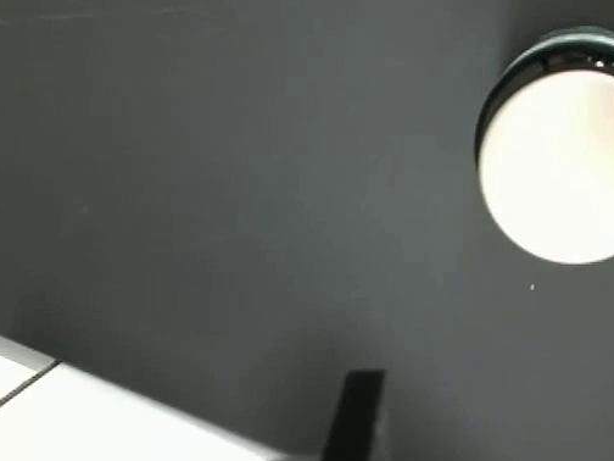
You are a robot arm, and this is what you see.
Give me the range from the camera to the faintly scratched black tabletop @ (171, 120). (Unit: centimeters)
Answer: Around 40.3 centimeters
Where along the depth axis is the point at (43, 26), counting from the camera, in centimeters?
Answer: Around 40.7 centimeters
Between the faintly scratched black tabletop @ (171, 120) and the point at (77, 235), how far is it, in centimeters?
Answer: Around 7.5 centimeters
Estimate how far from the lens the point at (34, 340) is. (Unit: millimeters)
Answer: Around 460 millimeters
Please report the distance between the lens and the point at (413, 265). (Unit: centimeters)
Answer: Around 39.0 centimeters
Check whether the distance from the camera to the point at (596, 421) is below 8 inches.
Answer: No
